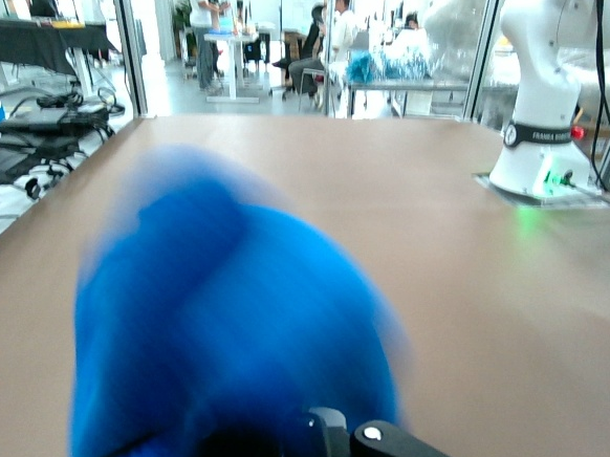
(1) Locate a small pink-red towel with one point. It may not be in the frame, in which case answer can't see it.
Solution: can't see it
(2) Point (47, 167) vs point (230, 383): how much deeper into the scene is the first in centimetres?
Solution: around 80.9cm
(3) Point (128, 332) closer than 4cm to the lens? True or false?
Solution: false
(4) Estimate, in the real 3D scene, the distance from the towel seen at (221, 329) to point (369, 434). Give it in centimetres. It may not be in the frame, in which case answer can't see it.
Solution: around 4.9cm
